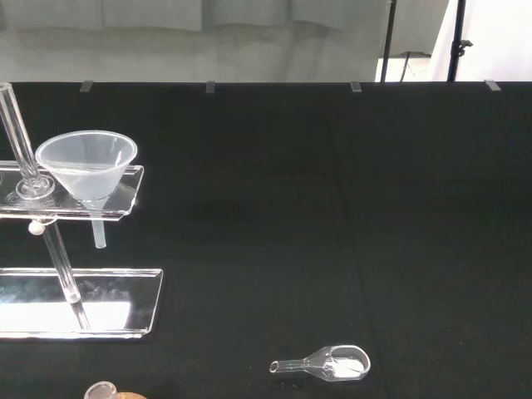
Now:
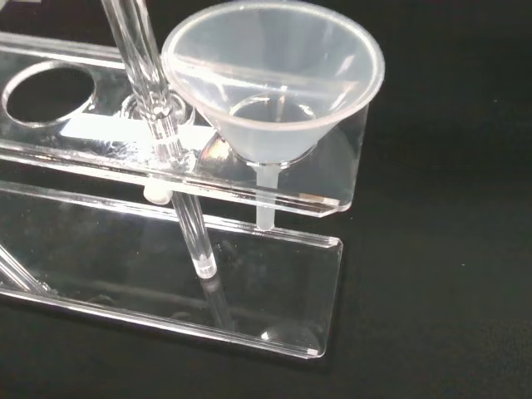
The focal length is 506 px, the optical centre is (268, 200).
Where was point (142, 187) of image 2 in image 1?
[27, 259]
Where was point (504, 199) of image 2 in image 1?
[260, 236]
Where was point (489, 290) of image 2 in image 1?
[248, 283]
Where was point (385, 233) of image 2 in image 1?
[189, 263]
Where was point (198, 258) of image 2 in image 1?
[66, 285]
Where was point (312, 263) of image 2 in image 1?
[143, 285]
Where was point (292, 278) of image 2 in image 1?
[130, 295]
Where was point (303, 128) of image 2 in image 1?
[98, 175]
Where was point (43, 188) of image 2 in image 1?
out of view
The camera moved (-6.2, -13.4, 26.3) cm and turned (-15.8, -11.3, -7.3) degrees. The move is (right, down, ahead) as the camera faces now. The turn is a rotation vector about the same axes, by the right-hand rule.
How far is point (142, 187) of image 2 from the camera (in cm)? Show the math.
In image 1: (27, 259)
Lens distortion: small
With the camera's turn undone = (27, 259) rotated by (15.8, 11.3, 7.3) degrees = (142, 96)
Disparity in y = 96 - 187 = -91 px
Pixels from centre = 96 - 200 = -104 px
Depth = (focal length × move down - pixels from centre × move ahead) / disparity = (506 × (-13.4) - (-104) × 26.3) / (-91) = (-6780.4 - (-2735.2)) / (-91) = -4045.2 / (-91) = 44.5 cm
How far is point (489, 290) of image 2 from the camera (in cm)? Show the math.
In image 1: (248, 283)
Lens distortion: small
With the camera's turn undone = (248, 283) rotated by (15.8, 11.3, 7.3) degrees = (347, 146)
Disparity in y = 146 - 290 = -144 px
Pixels from centre = 146 - 200 = -54 px
Depth = (focal length × move down - pixels from centre × move ahead) / disparity = (506 × (-13.4) - (-54) × 26.3) / (-144) = (-6780.4 - (-1420.2)) / (-144) = -5360.2 / (-144) = 37.2 cm
